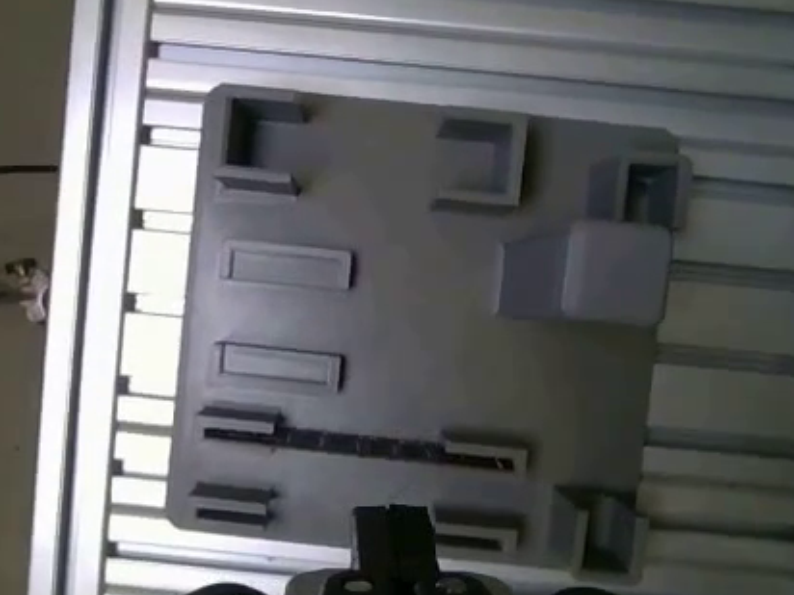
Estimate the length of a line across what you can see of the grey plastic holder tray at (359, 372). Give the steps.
Physical span ≈ 21.5 cm
Edges: (188, 302), (653, 357)
Span in the image = √((653 − 188)² + (357 − 302)²) = 468 px
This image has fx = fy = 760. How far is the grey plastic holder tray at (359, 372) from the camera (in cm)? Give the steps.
Depth = focal length × physical span ÷ span in the image = 760 × 21.5 ÷ 468 = 34.9 cm
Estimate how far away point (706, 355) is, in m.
0.356
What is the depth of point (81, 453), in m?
0.367
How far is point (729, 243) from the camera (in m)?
0.350
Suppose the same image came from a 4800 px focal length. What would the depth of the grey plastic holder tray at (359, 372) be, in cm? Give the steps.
Depth = focal length × physical span ÷ span in the image = 4800 × 21.5 ÷ 468 = 220.5 cm
